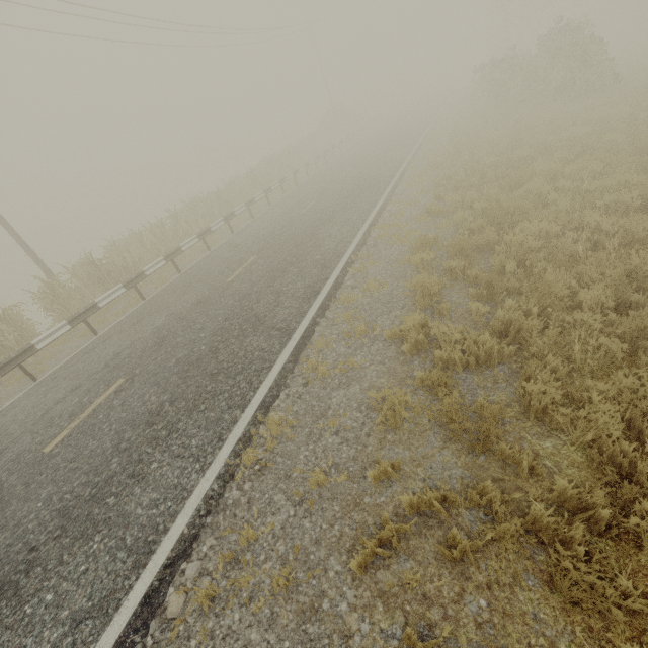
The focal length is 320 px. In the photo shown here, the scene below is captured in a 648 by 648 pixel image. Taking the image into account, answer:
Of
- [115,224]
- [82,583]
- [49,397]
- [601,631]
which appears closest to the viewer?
[601,631]

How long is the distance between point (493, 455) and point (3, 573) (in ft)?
19.8

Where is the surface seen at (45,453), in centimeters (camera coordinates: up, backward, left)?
(-225, -565, 487)

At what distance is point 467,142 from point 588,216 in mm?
10035

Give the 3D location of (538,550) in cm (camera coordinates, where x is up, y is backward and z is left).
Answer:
(-201, -288, -190)

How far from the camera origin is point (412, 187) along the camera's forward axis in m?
13.1

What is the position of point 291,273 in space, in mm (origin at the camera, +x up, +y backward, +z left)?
(1393, -9008, 915)

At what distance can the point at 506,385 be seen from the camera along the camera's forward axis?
4332mm

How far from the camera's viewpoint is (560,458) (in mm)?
3490

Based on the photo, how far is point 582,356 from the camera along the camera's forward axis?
13.6ft

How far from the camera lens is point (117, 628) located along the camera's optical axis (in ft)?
10.4

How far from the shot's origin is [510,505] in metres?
3.19

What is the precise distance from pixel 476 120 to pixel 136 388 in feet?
72.0

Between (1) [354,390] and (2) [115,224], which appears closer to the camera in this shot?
(1) [354,390]

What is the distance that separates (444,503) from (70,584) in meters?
4.24

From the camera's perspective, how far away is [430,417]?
13.1 feet

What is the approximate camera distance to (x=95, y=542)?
3973 mm

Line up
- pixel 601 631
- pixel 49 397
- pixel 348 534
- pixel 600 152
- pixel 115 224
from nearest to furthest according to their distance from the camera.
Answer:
pixel 601 631 < pixel 348 534 < pixel 49 397 < pixel 600 152 < pixel 115 224

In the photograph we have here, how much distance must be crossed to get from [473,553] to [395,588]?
0.77 meters

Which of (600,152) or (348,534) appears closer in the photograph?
(348,534)
